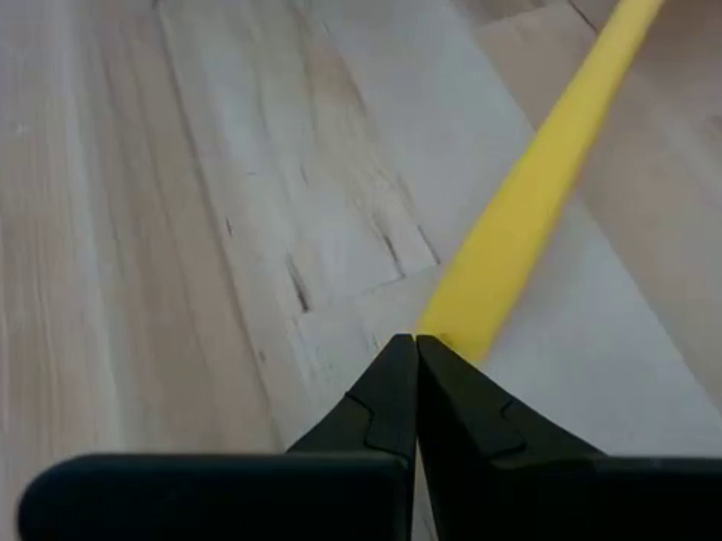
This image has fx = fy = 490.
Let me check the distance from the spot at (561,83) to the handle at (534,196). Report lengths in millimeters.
Estimated: 45 millimeters.

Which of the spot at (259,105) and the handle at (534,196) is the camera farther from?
My answer is the spot at (259,105).

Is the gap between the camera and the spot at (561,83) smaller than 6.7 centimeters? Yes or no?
No

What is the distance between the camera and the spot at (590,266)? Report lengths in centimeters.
11.7 centimeters, roughly.

